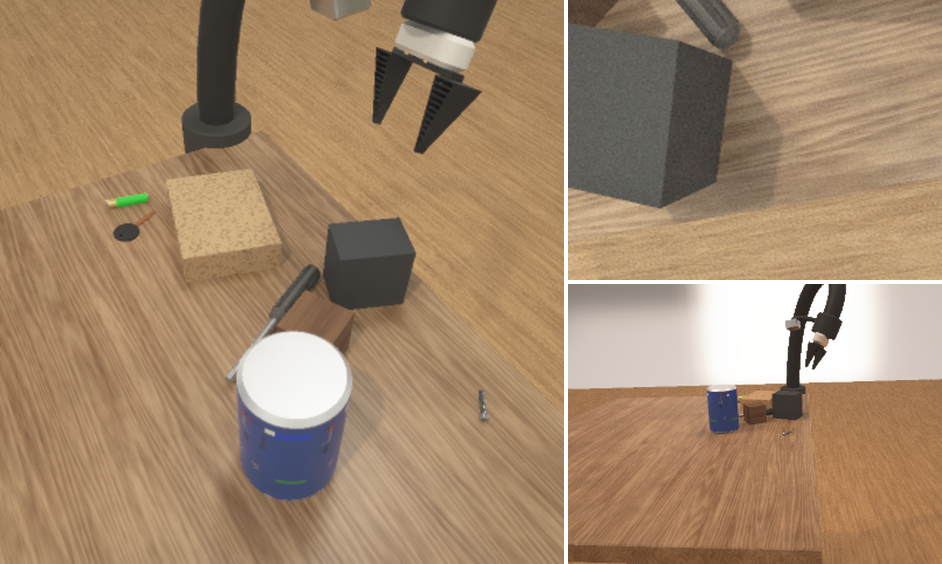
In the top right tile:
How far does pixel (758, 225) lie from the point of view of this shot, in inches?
About 39.7 in

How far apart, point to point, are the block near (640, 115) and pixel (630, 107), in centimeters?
About 0.5 cm

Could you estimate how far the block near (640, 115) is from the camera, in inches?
About 6.9 in

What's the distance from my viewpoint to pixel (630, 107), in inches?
About 7.0 in

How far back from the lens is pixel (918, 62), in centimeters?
About 21.0 cm

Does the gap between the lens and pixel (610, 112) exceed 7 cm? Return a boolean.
True

